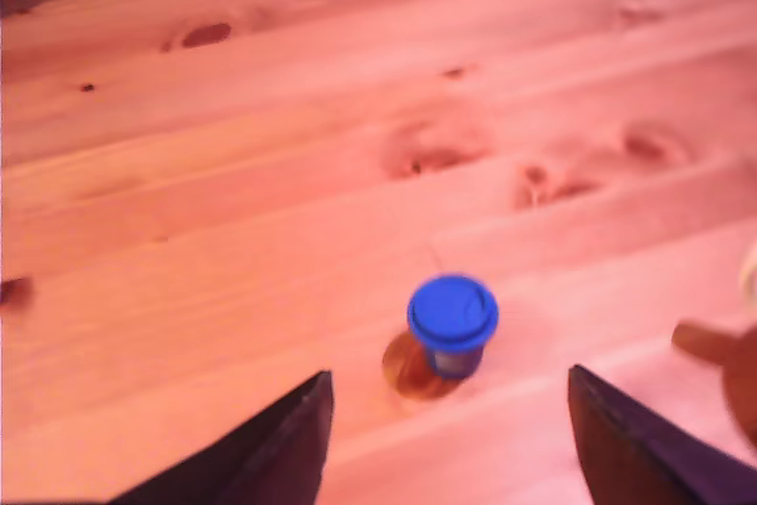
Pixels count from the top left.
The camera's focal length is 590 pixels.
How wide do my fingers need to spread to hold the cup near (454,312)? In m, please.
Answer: It measures about 0.034 m.
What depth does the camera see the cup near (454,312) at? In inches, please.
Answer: I'd say 9.3 in.
